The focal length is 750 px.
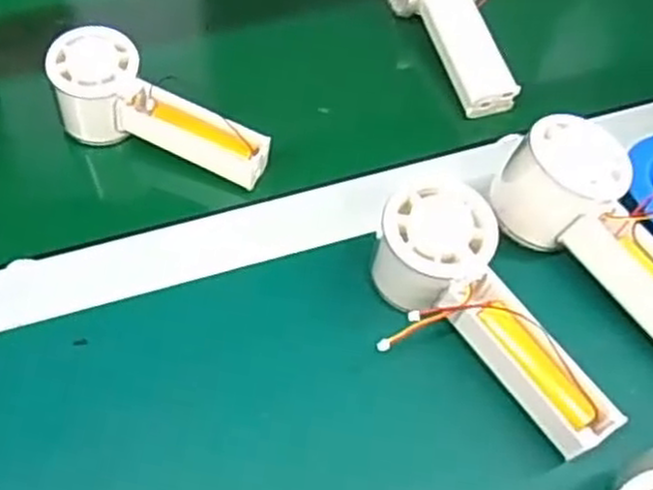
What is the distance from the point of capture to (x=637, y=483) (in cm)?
32.3

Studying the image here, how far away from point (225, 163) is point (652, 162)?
253 mm

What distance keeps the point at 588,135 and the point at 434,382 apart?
163mm

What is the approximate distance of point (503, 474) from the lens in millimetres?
381

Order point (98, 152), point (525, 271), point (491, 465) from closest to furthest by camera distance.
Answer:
point (491, 465)
point (525, 271)
point (98, 152)

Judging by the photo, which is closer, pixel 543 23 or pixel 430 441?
pixel 430 441

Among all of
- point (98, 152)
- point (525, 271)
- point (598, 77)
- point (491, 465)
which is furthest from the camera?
point (598, 77)

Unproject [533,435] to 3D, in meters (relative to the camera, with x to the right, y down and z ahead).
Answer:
(0.102, 0.094, 0.392)

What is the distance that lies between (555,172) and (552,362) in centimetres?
10.2

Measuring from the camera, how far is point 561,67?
75.2 cm

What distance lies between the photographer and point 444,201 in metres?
0.40

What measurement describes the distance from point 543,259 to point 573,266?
0.055 ft

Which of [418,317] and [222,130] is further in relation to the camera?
[222,130]

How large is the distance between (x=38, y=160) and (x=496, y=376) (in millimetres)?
373

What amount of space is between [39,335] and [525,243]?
28.7 cm

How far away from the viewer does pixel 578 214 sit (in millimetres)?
428

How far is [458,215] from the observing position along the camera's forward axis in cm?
40.1

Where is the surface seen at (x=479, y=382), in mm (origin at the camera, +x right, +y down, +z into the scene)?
(78, 70, 402)

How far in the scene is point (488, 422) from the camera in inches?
15.45

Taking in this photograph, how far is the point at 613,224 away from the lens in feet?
1.41

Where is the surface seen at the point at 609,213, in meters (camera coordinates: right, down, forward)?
(0.154, -0.018, 0.432)

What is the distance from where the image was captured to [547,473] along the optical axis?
0.39 meters
